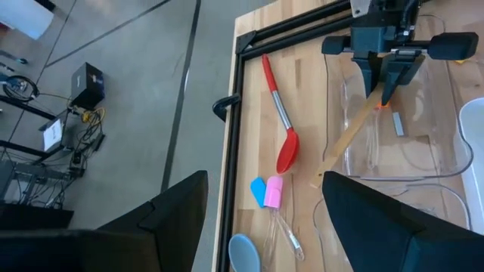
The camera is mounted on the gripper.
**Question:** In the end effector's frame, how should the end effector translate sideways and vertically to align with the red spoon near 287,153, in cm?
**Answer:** 7.2 cm right and 13.1 cm down

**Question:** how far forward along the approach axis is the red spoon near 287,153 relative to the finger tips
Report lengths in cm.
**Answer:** approx. 33.5 cm

